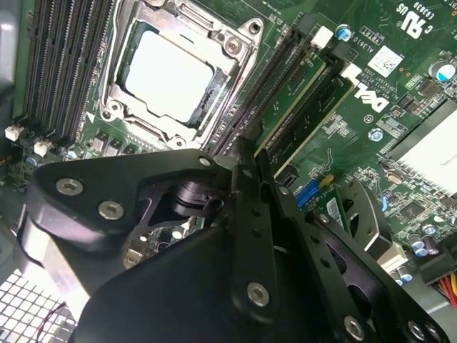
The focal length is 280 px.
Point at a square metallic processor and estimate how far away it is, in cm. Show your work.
Position in the image: (167, 78)
Opposite edges: (132, 59), (200, 100)
Span in the image = √((200 - 132)² + (100 - 59)²) = 79 px
Actual span ≈ 4.4 cm
Depth = focal length · actual span / span in the image = 280 · 4.4 / 79 = 15.6 cm
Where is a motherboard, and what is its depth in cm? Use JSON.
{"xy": [341, 87], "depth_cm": 13.4}
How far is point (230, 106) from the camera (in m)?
0.169
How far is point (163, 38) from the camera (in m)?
0.149
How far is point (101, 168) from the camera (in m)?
0.085
